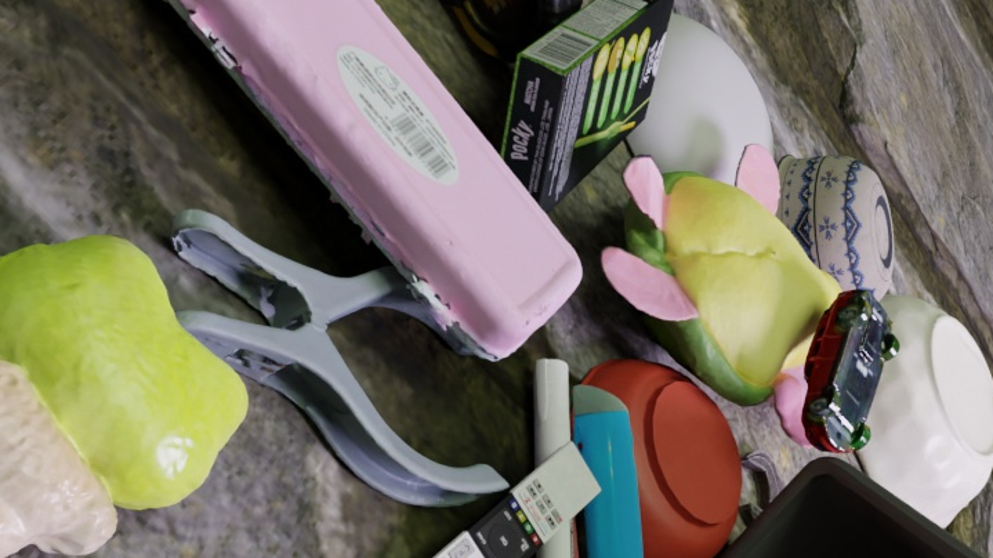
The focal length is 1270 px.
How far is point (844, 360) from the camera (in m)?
0.65
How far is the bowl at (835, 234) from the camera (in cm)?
83.3
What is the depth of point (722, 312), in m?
0.66
